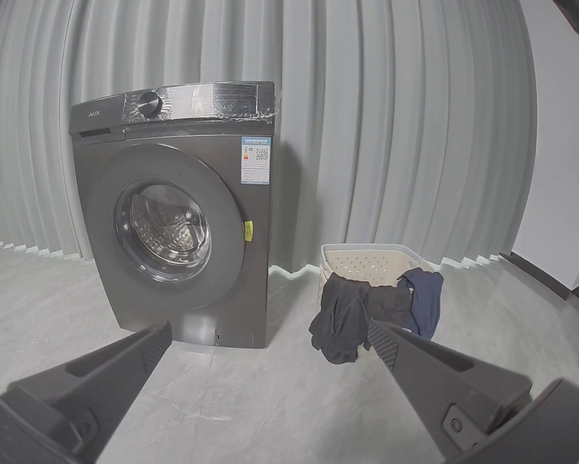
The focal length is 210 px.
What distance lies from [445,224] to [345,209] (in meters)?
0.78

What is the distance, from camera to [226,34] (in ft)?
2.32

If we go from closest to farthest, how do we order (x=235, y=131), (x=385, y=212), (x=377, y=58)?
(x=235, y=131) → (x=377, y=58) → (x=385, y=212)

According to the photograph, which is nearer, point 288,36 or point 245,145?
point 245,145

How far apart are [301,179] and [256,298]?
61.8 centimetres

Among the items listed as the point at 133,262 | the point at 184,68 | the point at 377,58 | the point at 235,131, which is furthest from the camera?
the point at 377,58

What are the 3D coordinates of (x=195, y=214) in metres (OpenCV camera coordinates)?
(-0.257, -0.048, 0.543)

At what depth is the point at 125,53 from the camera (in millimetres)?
681

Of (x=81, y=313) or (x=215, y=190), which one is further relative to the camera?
(x=81, y=313)

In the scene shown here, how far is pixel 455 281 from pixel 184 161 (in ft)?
5.34

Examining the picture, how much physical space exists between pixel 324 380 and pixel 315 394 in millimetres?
63

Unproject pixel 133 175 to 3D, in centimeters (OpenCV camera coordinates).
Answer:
(-38.7, -13.8, 43.3)

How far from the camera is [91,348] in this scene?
1.798 ft

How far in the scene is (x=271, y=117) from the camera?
16.85 inches

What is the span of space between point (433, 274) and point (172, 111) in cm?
87.3

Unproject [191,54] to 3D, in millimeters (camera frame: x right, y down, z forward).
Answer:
(-449, -848, 744)

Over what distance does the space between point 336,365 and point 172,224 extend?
0.74m

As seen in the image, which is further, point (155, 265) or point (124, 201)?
point (155, 265)

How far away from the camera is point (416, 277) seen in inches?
23.79

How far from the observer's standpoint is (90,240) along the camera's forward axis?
491 millimetres

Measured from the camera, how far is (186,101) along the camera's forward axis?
398 mm

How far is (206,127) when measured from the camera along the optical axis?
1.395 ft

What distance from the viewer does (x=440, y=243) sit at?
1.31 metres
